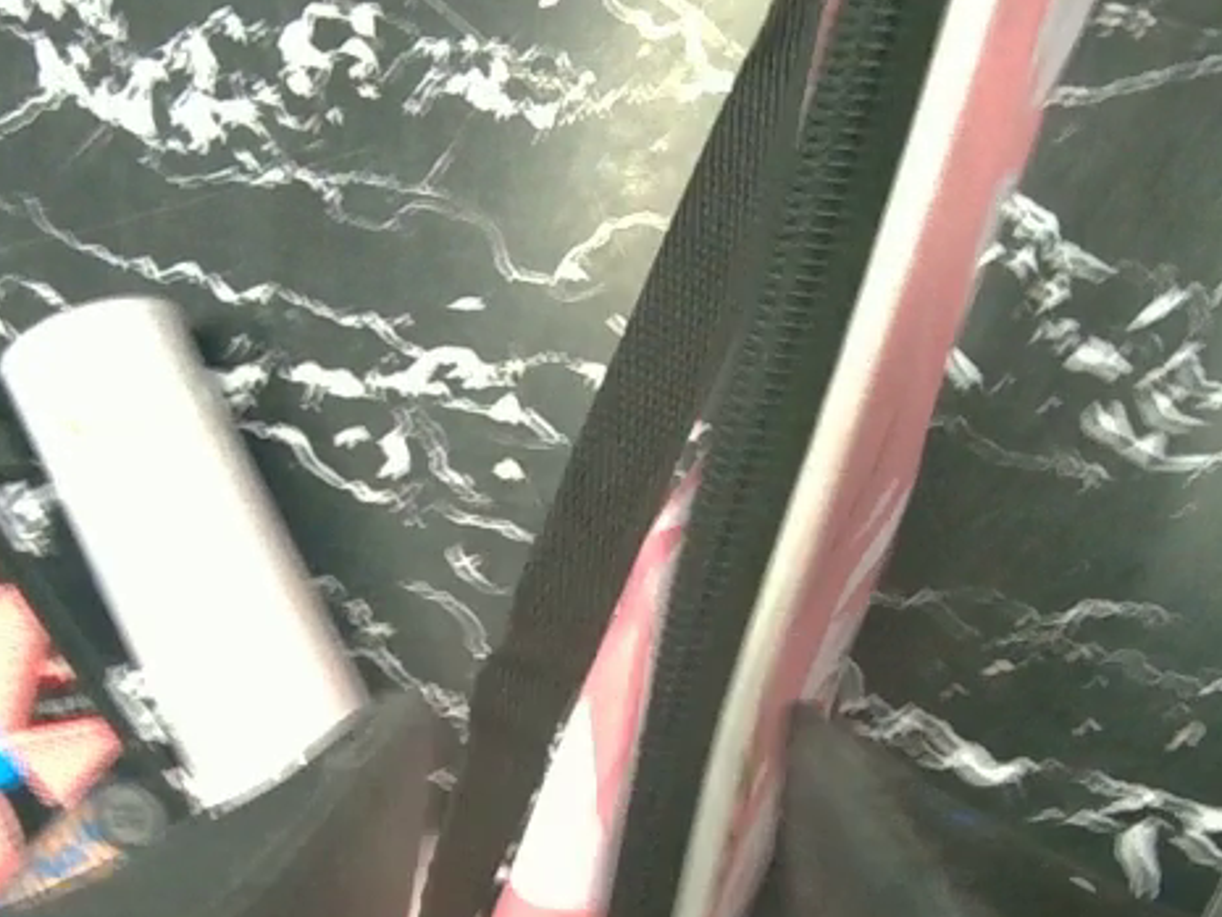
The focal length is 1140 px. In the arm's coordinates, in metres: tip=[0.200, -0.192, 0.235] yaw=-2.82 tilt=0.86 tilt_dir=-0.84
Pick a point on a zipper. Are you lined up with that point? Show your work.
Zipper: at (829, 198)
Where the gripper would land if lowered straight down: (908, 571)
Gap right in the picture ≈ 0.033 m, after correcting for the viewing angle (in raw pixels, the point is left of the landing spot)
Gap up in the picture ≈ 0.060 m
Picture right, in the arm's axes = (cos(yaw), sin(yaw)) = (cos(-2.82), sin(-2.82)) = (-0.949, -0.316)
Picture up, in the arm's axes = (-sin(yaw), cos(yaw)) = (0.316, -0.949)
Move = gap right · picture right + gap up · picture up = 0.033 · (-0.949, -0.316) + 0.060 · (0.316, -0.949) = (-0.012, -0.067) m
New position = tip + move = (0.200, -0.192) + (-0.012, -0.067) = (0.188, -0.259) m
Distance to move = √((-0.012)² + (-0.067)²) = 0.068 m
Lined up (within 0.02 m)? 0.068 ≥ 0.02, so no
